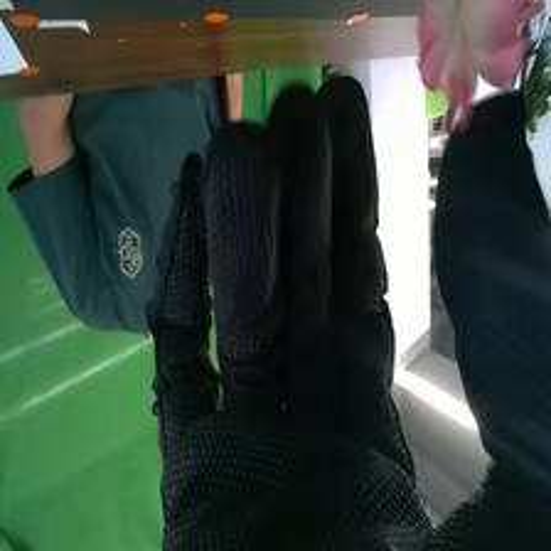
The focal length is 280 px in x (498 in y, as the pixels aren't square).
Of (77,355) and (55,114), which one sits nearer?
(55,114)

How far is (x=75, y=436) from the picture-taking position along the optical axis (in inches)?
44.18

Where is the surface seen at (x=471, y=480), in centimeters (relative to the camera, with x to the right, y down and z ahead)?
(216.7, 131.1, 309.3)

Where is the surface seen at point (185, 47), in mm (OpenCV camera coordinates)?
(-83, -114, 247)

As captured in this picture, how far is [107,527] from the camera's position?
3.876 feet

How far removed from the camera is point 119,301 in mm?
724

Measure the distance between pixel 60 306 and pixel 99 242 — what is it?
52.1 centimetres

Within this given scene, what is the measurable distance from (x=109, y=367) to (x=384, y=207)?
2.761 meters

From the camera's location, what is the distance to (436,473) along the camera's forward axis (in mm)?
3338

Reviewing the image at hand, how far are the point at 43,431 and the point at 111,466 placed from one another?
0.261 metres

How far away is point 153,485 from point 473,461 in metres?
3.352

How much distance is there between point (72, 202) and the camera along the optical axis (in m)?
0.620

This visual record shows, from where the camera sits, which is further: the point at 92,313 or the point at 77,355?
the point at 77,355

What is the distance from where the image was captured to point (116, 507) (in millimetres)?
1199

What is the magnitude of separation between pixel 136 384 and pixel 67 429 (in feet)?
0.851

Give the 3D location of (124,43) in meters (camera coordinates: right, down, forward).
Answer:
(-0.118, -0.099, 0.211)

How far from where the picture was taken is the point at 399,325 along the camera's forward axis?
331.6 centimetres

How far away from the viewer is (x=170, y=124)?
2.189 feet

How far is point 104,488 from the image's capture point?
118.2cm

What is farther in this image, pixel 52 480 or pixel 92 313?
pixel 52 480
